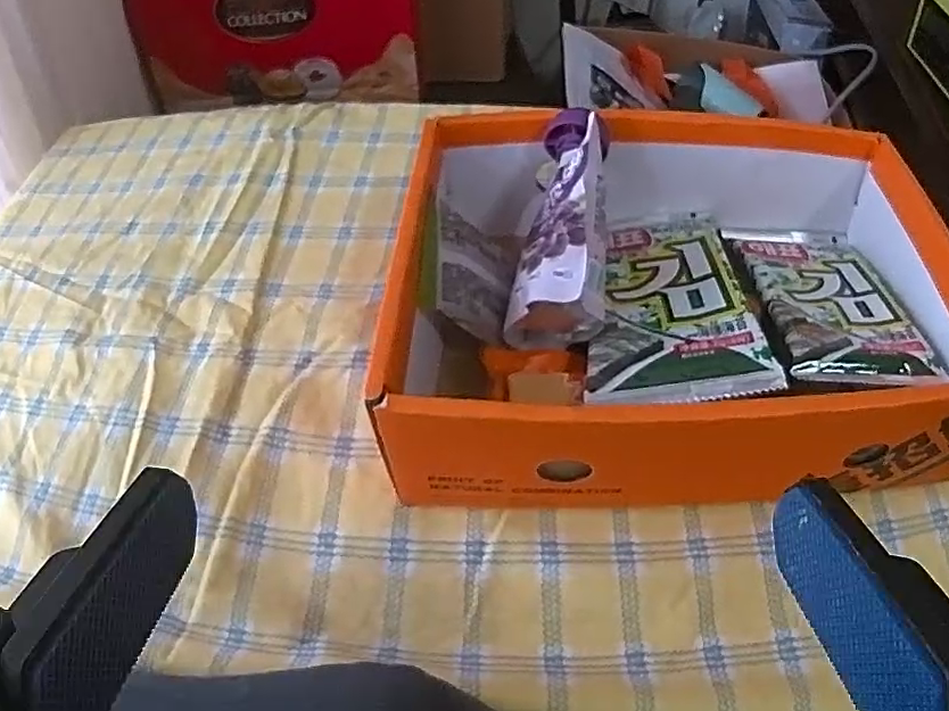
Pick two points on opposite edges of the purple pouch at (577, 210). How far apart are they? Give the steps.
Actual size ≈ 10.4 cm
Edge pixels: (546, 350), (598, 118)
Apparent size = √((598 - 546)² + (350 - 118)²) = 238 px
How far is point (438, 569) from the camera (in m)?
0.25
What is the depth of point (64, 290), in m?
0.37
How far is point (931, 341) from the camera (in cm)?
27.4
